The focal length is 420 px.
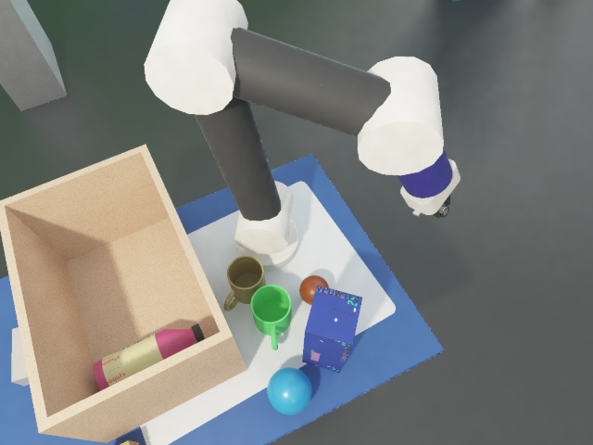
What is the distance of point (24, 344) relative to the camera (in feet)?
1.814

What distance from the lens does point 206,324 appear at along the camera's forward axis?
2.591 feet

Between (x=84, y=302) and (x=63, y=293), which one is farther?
(x=84, y=302)

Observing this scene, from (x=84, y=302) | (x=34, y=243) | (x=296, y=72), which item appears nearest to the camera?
(x=296, y=72)

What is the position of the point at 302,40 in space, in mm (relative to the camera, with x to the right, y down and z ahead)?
(30, -971, 2265)

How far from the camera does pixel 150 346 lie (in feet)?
2.312

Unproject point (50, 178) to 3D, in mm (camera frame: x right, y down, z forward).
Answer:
(-1082, -193, 1801)

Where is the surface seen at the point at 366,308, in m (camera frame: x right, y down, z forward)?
(0.132, 0.163, 0.813)

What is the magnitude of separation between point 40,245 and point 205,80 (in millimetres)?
515

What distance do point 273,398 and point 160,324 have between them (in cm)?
26.3

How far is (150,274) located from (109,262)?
0.094 metres

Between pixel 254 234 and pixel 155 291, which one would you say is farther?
pixel 155 291

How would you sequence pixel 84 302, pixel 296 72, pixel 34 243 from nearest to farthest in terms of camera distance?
1. pixel 296 72
2. pixel 34 243
3. pixel 84 302

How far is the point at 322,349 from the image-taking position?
2.118ft

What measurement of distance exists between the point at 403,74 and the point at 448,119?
161.1 centimetres

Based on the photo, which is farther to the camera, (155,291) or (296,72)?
(155,291)

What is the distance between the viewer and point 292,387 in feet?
2.197

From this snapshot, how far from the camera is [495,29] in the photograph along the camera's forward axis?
230.2 cm

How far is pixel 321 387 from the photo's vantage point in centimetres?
74.1

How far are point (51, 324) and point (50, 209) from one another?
0.675 ft

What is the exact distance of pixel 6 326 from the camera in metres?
0.785

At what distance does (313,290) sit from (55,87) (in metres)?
1.880

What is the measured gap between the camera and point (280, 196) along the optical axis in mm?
765
